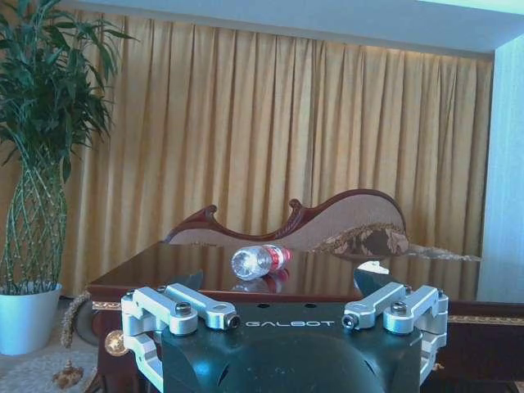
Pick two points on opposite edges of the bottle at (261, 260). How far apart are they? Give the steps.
Real size ≈ 5.8 cm
Edges: (257, 245), (265, 274)
Apparent size = √((265 - 257)² + (274 - 245)²) = 30 px
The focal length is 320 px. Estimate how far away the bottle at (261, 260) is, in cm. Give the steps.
Distance = focal length × real size / apparent size = 320 × 5.8 / 30 = 61.9 cm
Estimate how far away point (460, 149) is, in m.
2.963
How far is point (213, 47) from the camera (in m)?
2.685
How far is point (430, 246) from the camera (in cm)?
287.1
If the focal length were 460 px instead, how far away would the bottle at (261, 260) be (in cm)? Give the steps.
Distance = focal length × real size / apparent size = 460 × 5.8 / 30 = 88.9 cm
